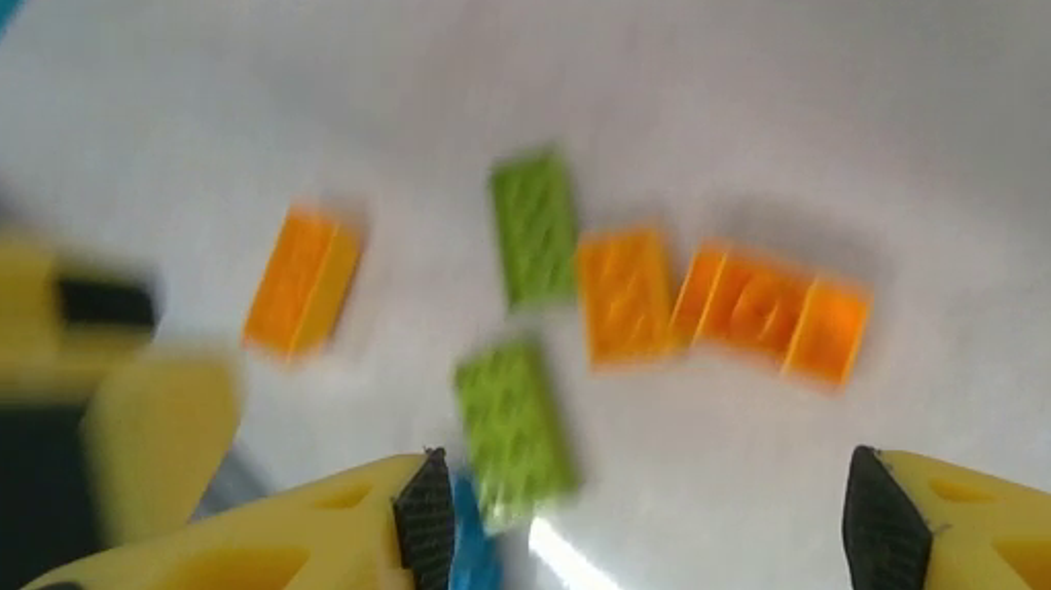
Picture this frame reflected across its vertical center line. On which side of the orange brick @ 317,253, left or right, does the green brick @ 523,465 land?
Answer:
Left.
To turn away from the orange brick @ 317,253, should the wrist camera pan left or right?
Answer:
Right.
